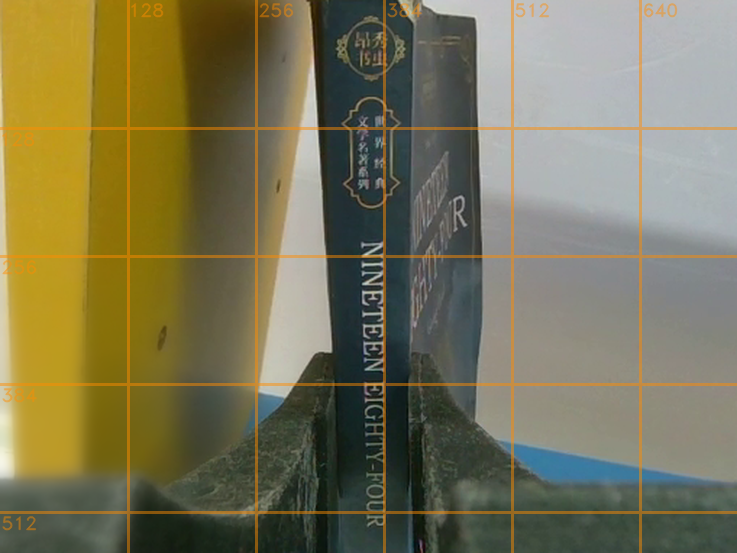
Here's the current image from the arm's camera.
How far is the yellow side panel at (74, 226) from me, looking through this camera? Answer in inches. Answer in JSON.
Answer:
{"value_in": 3.6}
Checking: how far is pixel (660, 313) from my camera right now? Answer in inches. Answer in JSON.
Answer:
{"value_in": 16.1}
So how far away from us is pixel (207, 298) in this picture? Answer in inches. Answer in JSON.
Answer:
{"value_in": 6.9}
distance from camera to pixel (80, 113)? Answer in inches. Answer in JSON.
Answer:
{"value_in": 3.4}
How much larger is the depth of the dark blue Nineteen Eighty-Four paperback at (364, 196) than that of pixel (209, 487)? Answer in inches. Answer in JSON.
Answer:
{"value_in": 1.4}
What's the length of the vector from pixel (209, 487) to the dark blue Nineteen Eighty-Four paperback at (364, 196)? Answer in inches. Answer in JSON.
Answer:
{"value_in": 2.2}
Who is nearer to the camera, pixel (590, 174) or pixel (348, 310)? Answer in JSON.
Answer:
{"value": "pixel (348, 310)"}
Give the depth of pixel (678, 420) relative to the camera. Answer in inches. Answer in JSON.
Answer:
{"value_in": 17.3}
